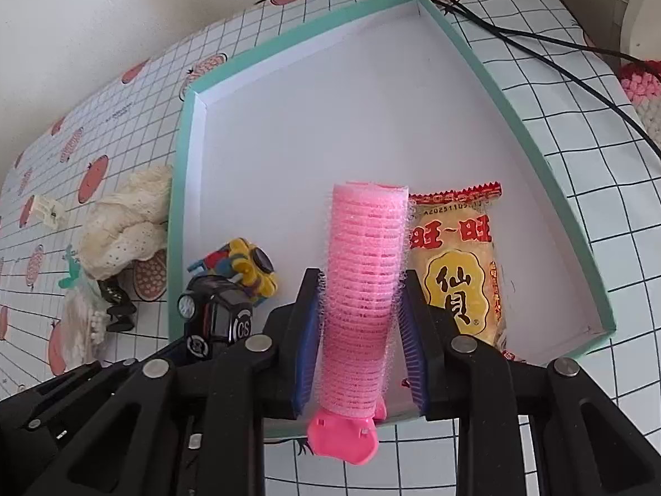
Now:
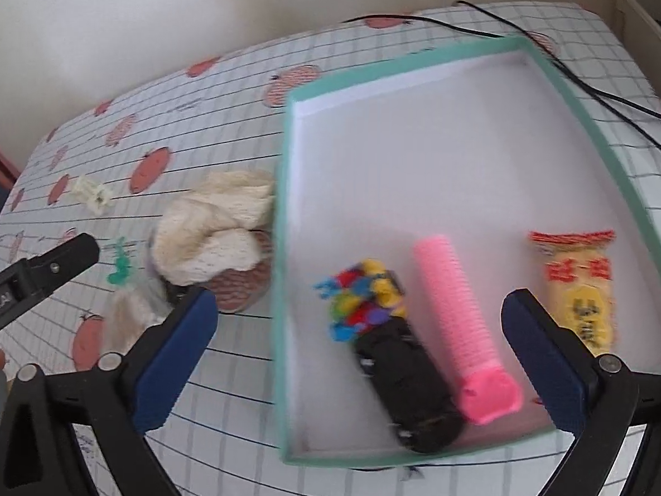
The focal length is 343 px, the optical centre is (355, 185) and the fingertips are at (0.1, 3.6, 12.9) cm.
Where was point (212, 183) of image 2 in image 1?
[130, 184]
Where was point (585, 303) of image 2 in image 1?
[454, 271]
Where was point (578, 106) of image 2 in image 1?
[467, 50]
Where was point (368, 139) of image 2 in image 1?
[259, 119]
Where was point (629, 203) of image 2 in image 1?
[526, 150]
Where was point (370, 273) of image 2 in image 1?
[233, 253]
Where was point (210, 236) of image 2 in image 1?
[121, 232]
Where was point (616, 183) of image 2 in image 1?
[511, 129]
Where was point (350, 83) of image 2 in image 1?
[246, 65]
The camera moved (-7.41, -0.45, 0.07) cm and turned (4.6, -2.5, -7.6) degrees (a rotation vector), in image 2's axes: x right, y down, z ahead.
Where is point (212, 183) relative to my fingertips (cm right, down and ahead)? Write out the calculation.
In image 1: (130, 184)
Lens distortion: too large to triangulate
Depth ≈ 28.6 cm
Right of the camera ≈ -12.6 cm
Down from the camera ≈ -0.1 cm
From the fingertips = (right, down, depth) - fingertips = (-12.6, -0.1, 28.6) - (0.1, 3.6, 12.9) = (-12.7, -3.7, 15.7) cm
Is that point where the fingertips would close? no
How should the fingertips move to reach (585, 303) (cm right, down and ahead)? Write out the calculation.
In image 1: (454, 271)
Lens distortion: too large to triangulate
Depth ≈ 14.0 cm
Right of the camera ≈ 11.9 cm
Down from the camera ≈ 6.1 cm
From the fingertips = (right, down, depth) - fingertips = (11.9, 6.1, 14.0) - (0.1, 3.6, 12.9) = (11.8, 2.5, 1.1) cm
Is that point where the fingertips would close? no
